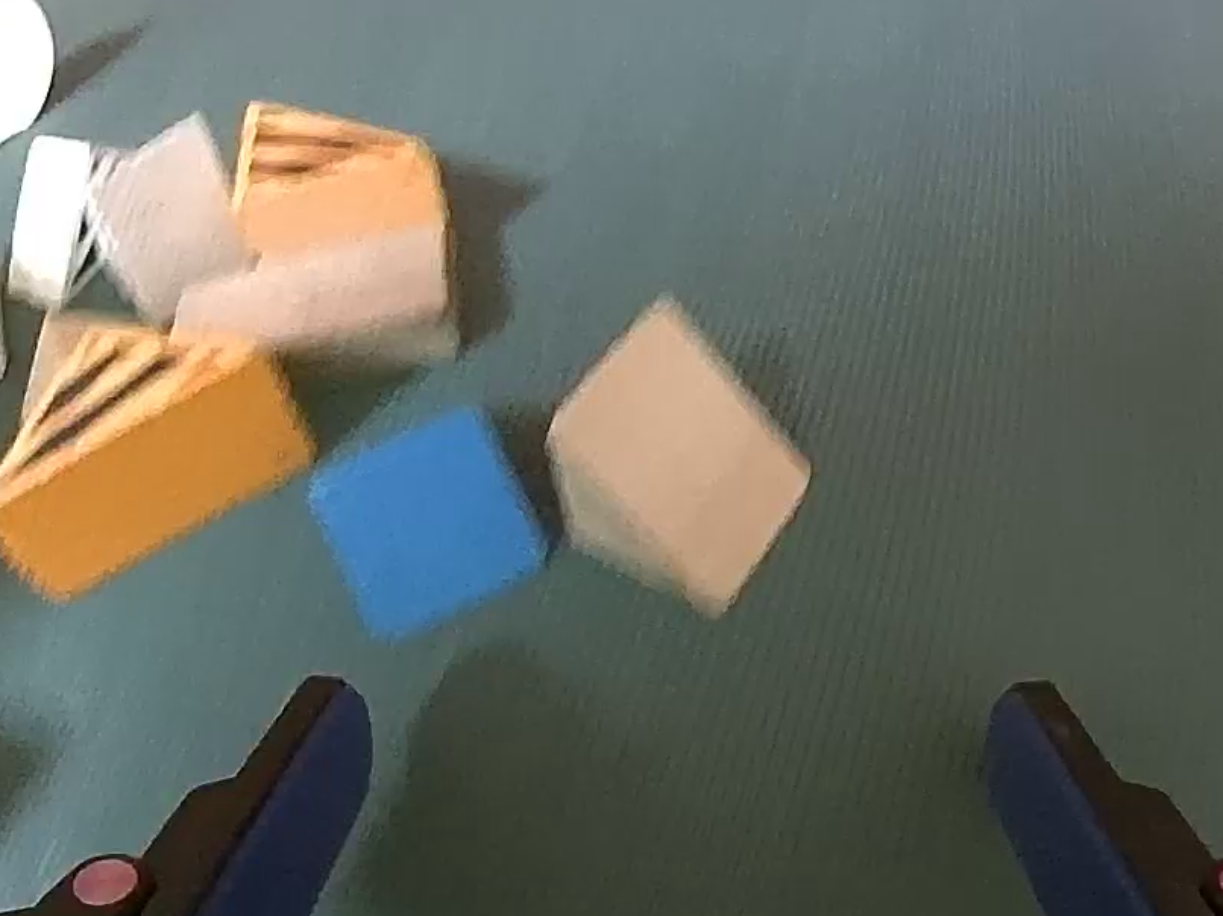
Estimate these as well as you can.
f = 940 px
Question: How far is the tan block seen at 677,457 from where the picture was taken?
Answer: approx. 136 mm

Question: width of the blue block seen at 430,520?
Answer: approx. 32 mm

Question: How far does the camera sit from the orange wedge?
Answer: approx. 138 mm

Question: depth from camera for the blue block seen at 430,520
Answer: approx. 138 mm

